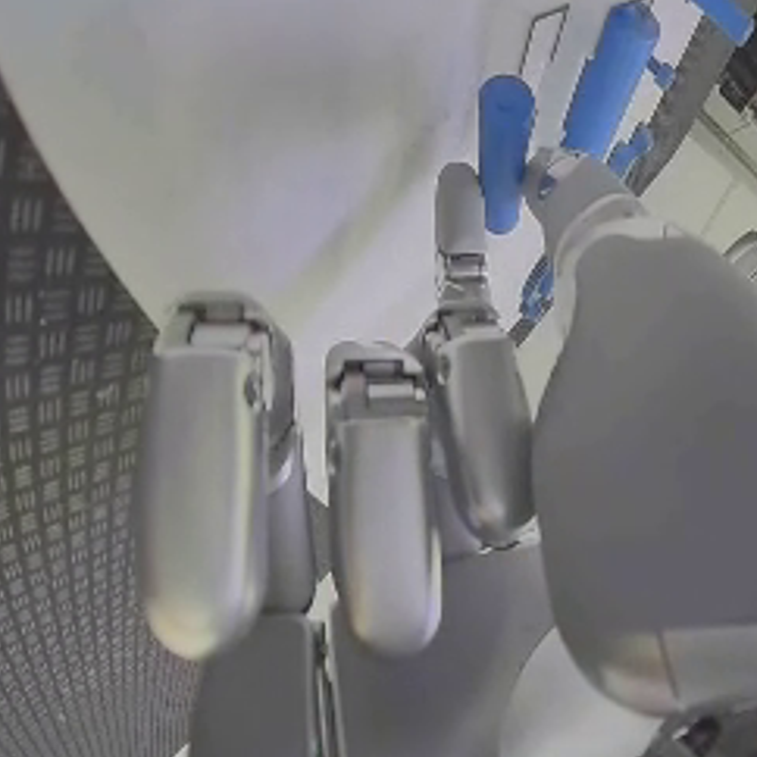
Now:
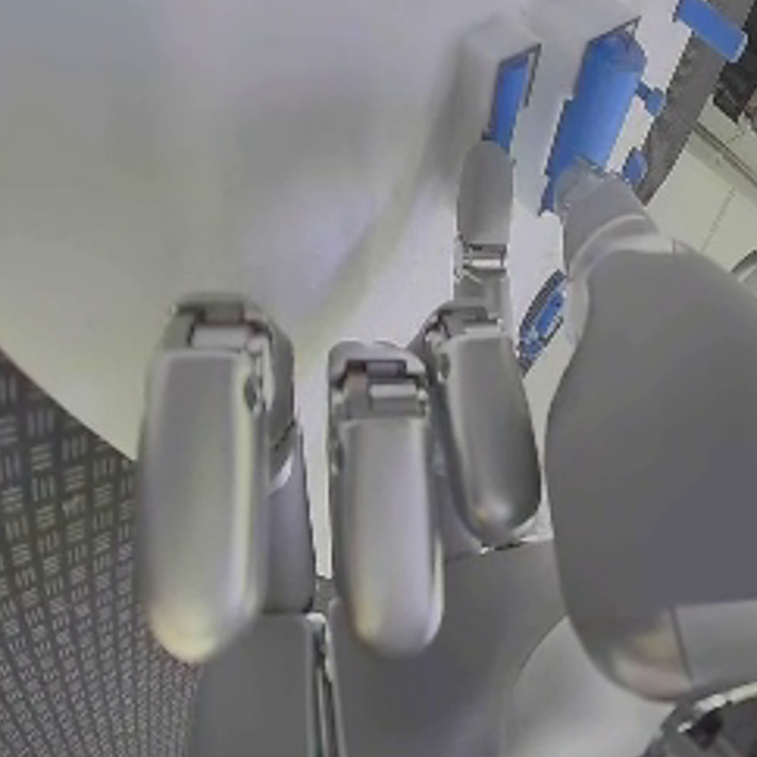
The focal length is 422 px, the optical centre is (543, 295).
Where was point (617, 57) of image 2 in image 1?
[635, 26]
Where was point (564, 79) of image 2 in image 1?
[587, 39]
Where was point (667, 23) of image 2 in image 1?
[680, 3]
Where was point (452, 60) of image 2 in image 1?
[490, 11]
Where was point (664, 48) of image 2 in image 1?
[676, 27]
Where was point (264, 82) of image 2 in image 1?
[337, 4]
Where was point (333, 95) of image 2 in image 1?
[391, 26]
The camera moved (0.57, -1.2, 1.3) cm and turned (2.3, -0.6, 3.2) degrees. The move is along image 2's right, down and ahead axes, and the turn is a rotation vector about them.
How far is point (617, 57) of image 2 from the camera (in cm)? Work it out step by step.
Match in image 1: (635, 26)
Lens distortion: too large to triangulate
Estimated depth ≈ 13.0 cm
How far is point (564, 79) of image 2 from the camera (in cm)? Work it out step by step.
Match in image 1: (587, 39)
Lens distortion: too large to triangulate
Estimated depth ≈ 12.7 cm
